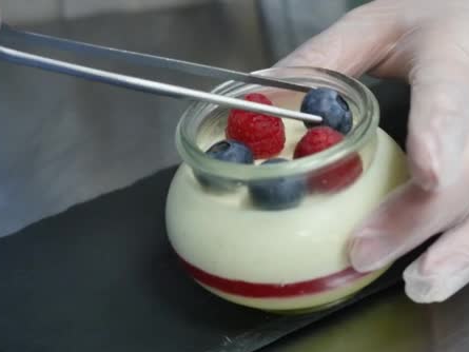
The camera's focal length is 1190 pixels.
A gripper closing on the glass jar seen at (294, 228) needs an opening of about 3.2in.
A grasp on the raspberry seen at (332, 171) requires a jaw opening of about 0.7in.
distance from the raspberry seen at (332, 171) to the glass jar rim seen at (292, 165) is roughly 0.6in
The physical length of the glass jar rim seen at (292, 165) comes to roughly 2.6in.
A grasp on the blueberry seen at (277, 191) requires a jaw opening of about 0.7in.
